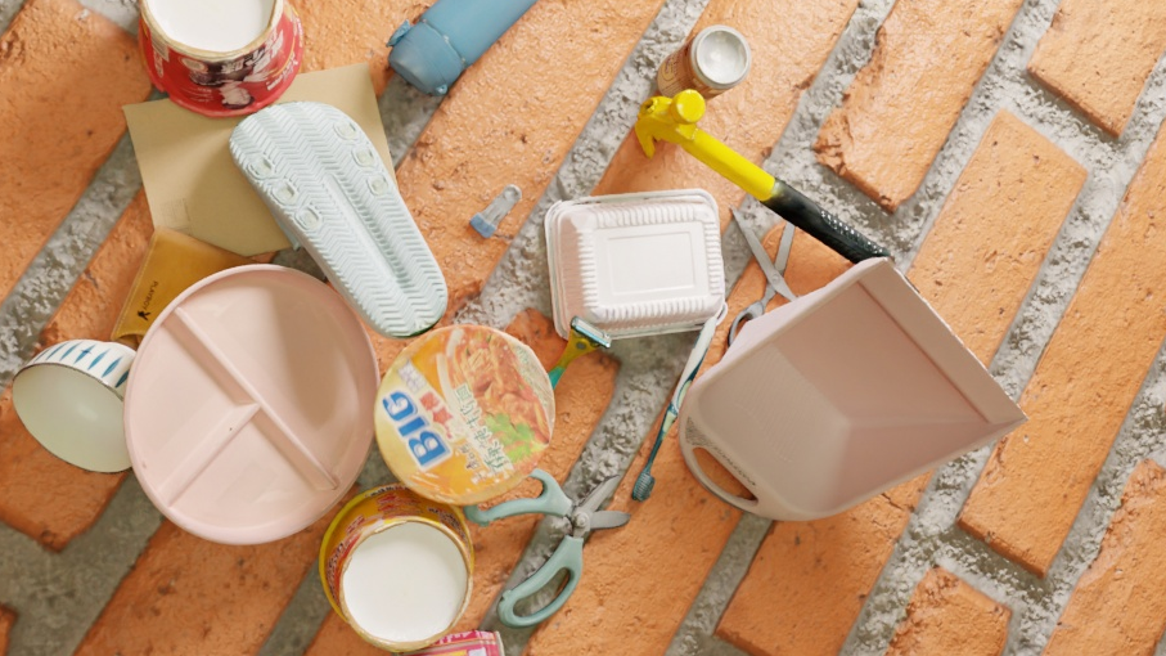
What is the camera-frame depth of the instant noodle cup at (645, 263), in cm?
110.9
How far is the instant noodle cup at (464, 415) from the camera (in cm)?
102.8
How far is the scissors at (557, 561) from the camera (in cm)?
108.4
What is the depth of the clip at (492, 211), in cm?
109.2
